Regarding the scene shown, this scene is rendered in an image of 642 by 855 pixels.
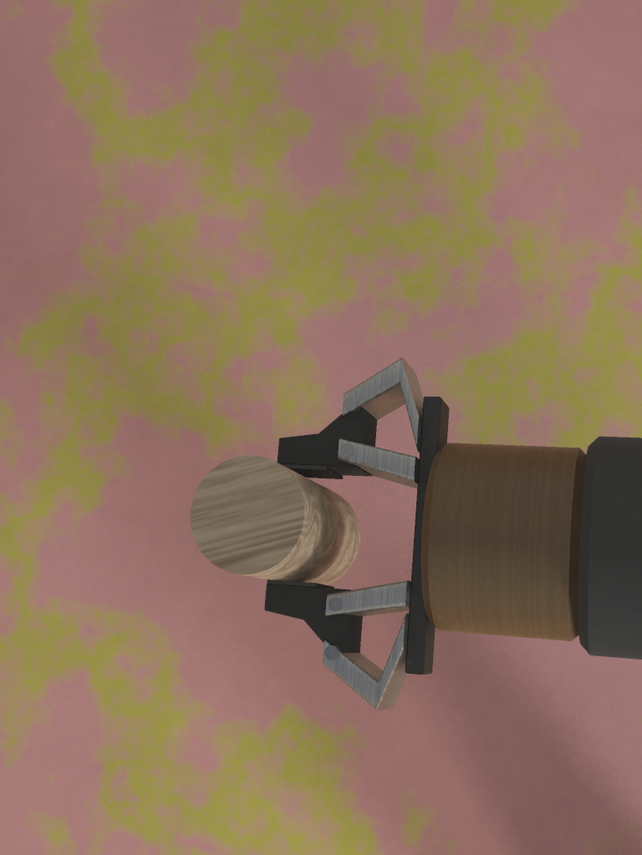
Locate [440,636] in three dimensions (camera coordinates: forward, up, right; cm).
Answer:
(66.1, -11.3, 6.4)

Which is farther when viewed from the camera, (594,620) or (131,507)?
(131,507)

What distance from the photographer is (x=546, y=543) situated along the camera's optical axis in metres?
0.355

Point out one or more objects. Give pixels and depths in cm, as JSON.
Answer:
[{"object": "cylinder", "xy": [272, 523], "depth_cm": 36.9}]

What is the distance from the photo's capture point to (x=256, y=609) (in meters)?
0.664

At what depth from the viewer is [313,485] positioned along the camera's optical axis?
39.7 centimetres

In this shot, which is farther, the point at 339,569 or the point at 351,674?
the point at 339,569

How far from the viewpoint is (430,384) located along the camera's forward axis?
0.666m

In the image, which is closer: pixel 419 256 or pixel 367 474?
pixel 367 474

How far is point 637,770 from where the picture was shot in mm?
655

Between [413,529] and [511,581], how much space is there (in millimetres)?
304

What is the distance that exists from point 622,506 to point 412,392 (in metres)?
0.078

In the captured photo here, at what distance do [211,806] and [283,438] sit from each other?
1.087 feet

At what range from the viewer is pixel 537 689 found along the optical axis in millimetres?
658

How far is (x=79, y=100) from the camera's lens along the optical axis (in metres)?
0.677

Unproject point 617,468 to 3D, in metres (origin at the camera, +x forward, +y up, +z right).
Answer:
(0.356, -0.012, 0.086)

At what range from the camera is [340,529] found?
41.0cm

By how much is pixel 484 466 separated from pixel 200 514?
8.8cm
